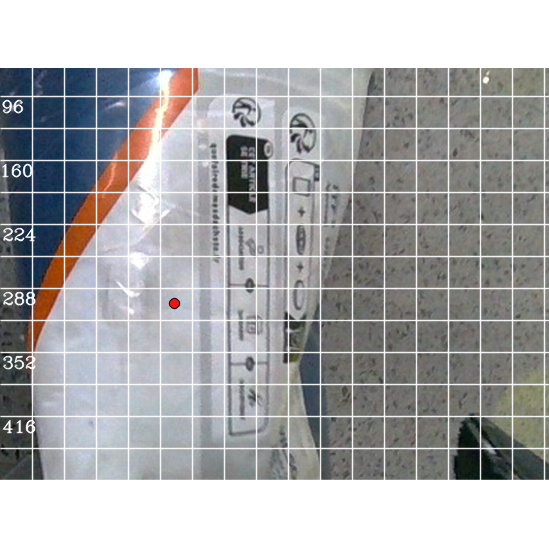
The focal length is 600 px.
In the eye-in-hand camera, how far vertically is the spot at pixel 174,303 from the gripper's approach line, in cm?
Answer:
up by 3.5 cm
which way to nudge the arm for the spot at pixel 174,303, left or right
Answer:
left
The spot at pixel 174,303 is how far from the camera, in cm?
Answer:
6.7 cm
